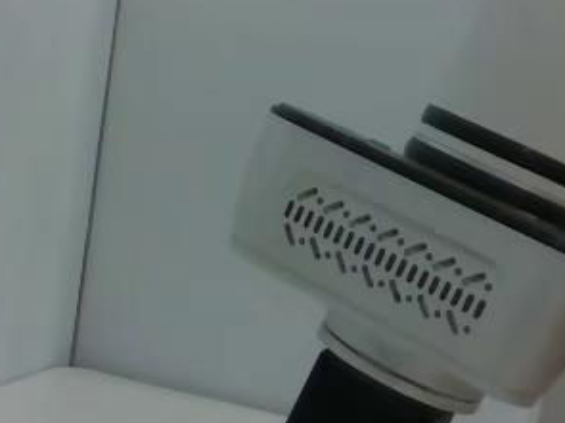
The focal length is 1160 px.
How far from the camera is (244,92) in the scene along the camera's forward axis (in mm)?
1001

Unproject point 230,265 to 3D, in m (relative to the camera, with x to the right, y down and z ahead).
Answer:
(-0.044, 0.046, 1.007)

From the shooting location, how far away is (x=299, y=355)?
3.253 feet

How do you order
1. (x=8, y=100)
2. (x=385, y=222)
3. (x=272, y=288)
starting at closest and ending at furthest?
(x=385, y=222)
(x=8, y=100)
(x=272, y=288)

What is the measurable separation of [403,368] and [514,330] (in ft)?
0.126

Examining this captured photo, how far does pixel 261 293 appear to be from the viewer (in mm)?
1000

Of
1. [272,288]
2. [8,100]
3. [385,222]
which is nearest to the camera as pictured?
[385,222]

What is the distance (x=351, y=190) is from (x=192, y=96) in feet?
2.196

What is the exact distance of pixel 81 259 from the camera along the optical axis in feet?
3.412

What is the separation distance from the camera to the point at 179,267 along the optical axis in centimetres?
102.0

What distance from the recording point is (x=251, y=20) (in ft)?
3.271

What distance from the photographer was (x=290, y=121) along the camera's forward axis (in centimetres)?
36.8

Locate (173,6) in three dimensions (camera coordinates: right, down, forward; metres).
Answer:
(-0.095, -0.179, 1.015)

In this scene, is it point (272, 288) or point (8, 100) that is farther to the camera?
point (272, 288)

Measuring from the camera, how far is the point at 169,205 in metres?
1.022

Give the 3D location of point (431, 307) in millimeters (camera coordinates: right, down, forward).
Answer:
(44, 28, 348)

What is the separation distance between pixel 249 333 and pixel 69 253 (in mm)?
174

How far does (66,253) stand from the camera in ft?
3.308

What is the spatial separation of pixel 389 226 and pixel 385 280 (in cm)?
1.6

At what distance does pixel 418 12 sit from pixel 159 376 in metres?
0.381

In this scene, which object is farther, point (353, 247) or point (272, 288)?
point (272, 288)

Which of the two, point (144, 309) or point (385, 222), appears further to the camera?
point (144, 309)

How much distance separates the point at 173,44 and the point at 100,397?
0.311 m
